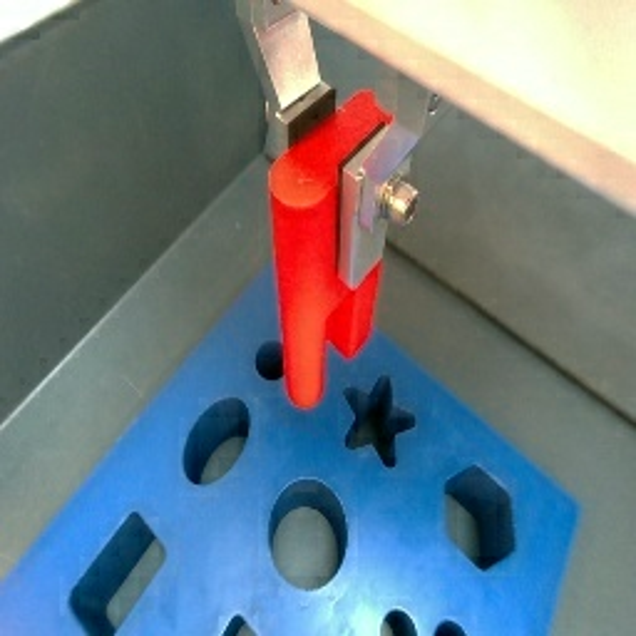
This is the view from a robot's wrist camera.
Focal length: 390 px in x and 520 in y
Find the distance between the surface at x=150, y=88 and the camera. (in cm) 29.5 cm
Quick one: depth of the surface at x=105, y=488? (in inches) 8.4 in
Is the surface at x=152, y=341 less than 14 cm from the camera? no
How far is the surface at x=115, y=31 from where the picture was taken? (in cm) 26.5 cm
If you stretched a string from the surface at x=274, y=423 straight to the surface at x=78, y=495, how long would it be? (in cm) 11.2 cm
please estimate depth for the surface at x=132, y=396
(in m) 0.290 m
